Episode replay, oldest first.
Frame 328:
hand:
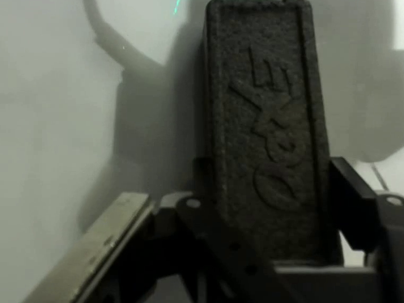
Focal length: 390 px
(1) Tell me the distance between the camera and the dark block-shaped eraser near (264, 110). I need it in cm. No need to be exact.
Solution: 16
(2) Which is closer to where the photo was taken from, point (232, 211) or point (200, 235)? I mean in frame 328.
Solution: point (200, 235)
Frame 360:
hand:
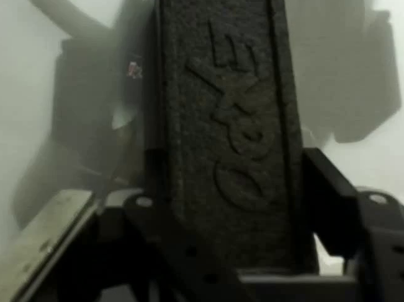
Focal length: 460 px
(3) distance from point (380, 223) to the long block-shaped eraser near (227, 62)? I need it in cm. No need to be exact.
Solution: 7
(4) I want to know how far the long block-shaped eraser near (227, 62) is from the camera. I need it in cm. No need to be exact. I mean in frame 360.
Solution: 16
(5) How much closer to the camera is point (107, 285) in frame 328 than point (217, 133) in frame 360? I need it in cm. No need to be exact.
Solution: 6
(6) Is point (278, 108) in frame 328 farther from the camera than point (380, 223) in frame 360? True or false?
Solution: True.
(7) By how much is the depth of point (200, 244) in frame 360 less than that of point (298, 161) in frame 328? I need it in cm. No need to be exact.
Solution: 5
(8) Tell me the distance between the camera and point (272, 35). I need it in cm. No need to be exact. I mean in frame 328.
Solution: 17
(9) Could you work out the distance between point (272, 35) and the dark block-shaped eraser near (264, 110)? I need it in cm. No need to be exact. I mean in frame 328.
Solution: 4
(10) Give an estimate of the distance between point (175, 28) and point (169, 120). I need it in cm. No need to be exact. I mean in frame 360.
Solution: 3
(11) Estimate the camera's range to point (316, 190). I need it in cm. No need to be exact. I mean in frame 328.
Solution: 15
